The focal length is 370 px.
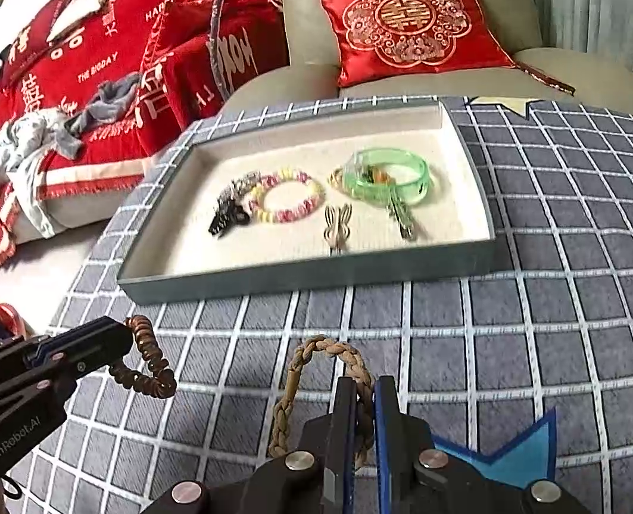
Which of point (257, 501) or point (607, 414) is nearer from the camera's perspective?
point (257, 501)

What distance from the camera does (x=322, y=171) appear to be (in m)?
0.349

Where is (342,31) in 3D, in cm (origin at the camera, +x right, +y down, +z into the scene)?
(4.7, -57.5, 80.1)

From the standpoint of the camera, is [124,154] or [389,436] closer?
[389,436]

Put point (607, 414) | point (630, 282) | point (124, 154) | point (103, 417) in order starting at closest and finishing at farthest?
point (607, 414), point (630, 282), point (103, 417), point (124, 154)

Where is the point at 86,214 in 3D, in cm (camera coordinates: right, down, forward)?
(-93.1, -19.5, 126.5)

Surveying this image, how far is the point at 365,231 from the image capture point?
28.0cm

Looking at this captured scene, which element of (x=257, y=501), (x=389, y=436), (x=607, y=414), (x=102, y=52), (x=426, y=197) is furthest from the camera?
(x=102, y=52)

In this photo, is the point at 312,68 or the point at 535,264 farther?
the point at 312,68

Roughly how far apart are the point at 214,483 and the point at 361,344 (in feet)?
0.413

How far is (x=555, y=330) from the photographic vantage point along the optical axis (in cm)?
18.8

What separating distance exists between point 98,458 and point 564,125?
1.826ft

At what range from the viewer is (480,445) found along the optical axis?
159 millimetres

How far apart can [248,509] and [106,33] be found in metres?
1.929

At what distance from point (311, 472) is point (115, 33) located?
1.884 metres

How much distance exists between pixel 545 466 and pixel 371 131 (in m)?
0.348

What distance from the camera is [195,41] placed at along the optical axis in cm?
88.4

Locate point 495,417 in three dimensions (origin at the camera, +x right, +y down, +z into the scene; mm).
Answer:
(95, 85, 167)

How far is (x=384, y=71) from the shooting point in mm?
743

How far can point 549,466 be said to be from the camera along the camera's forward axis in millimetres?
138

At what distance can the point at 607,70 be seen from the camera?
55.1cm

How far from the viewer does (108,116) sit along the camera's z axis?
3.469ft

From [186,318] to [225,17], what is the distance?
1.261 metres
